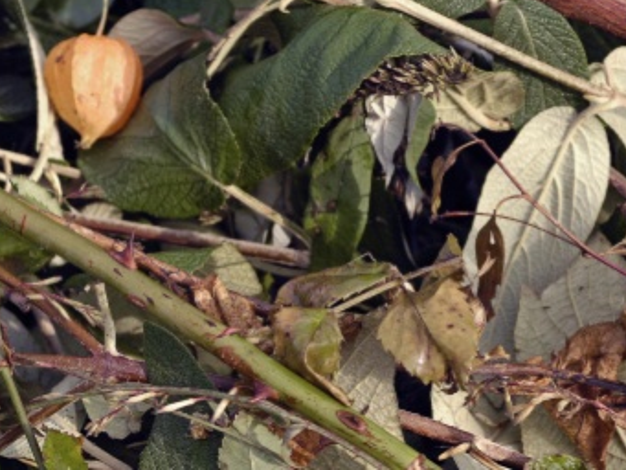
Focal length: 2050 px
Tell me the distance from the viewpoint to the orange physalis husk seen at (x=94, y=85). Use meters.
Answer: About 0.881m from the camera.
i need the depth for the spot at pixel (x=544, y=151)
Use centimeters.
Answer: I'd estimate 86.7cm.
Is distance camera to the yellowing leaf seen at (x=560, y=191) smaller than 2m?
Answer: yes
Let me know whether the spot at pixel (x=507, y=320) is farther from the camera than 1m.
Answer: no
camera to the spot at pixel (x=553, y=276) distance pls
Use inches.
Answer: Approximately 33.8in.
